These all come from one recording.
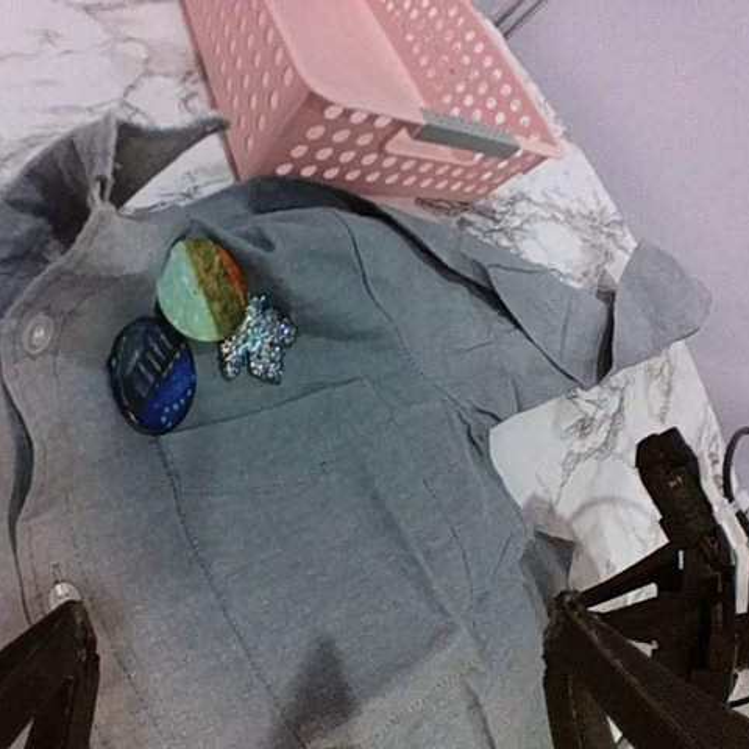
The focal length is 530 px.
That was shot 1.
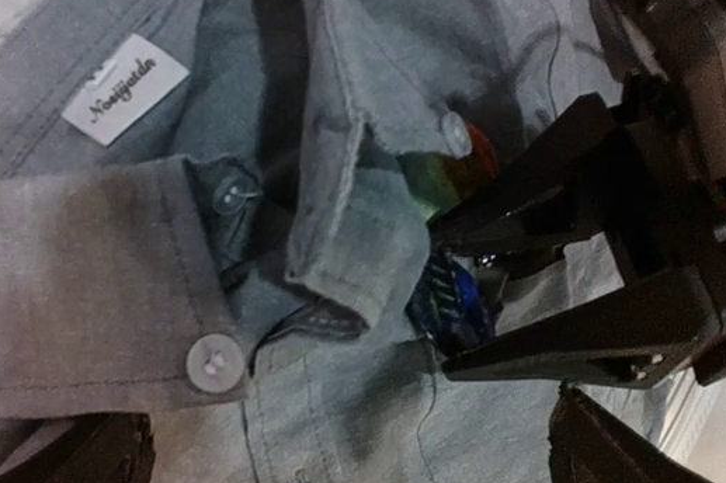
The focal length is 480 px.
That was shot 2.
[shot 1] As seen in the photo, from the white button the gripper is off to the right.
